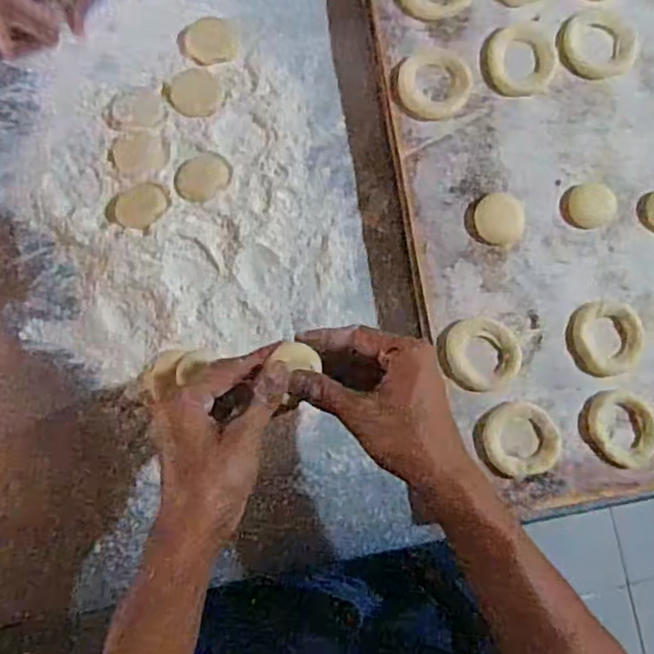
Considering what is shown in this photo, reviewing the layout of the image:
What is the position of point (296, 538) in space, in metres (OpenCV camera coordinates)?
(-0.024, 0.172, 0.525)

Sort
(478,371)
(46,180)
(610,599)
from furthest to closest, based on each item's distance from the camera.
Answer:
(610,599) > (46,180) > (478,371)

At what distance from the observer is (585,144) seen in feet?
1.824

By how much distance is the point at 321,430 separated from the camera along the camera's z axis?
1.770 feet

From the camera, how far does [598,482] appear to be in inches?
19.78

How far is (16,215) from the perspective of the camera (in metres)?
0.558

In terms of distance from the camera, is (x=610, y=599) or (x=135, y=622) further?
(x=610, y=599)

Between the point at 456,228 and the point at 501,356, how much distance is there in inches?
4.41

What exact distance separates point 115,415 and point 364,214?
0.894 feet

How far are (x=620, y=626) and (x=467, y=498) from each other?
1271mm

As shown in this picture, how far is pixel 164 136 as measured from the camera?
569 millimetres

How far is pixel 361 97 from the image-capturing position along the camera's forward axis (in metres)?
0.597

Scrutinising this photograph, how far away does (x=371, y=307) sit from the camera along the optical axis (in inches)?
22.04

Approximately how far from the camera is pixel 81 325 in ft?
1.788

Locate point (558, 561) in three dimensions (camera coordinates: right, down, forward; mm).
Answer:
(523, 531, 1433)

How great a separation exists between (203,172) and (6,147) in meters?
0.168

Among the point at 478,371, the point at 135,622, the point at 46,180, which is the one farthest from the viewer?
the point at 46,180

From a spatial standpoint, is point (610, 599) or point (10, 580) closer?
point (10, 580)

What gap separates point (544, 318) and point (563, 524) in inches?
42.30

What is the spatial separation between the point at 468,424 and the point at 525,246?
15.8 centimetres

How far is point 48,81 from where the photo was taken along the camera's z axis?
0.581 m

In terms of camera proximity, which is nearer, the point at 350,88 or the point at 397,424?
the point at 397,424

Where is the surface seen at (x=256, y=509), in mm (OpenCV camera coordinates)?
(-56, 148, 525)
